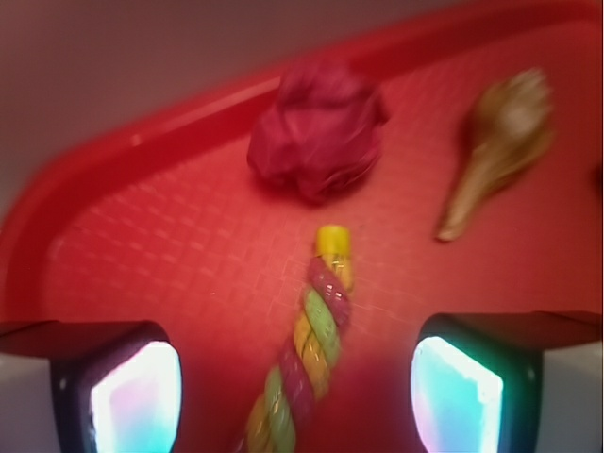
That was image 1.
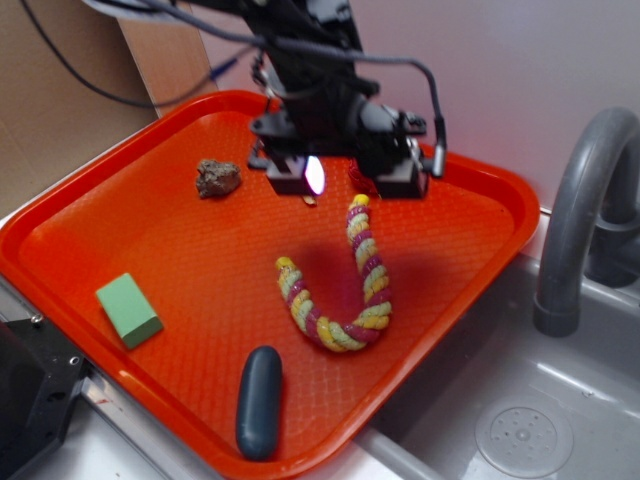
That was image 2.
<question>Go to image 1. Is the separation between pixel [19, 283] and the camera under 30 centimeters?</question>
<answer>yep</answer>
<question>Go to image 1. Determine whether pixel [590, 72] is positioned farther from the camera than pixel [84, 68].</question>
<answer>yep</answer>
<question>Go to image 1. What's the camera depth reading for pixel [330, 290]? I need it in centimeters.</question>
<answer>11.3 centimeters</answer>
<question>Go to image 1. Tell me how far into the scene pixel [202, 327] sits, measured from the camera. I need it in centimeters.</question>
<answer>12.3 centimeters</answer>
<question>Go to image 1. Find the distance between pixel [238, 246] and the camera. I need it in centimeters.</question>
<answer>13.2 centimeters</answer>
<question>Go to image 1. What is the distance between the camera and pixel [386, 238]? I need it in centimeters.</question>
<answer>13.1 centimeters</answer>
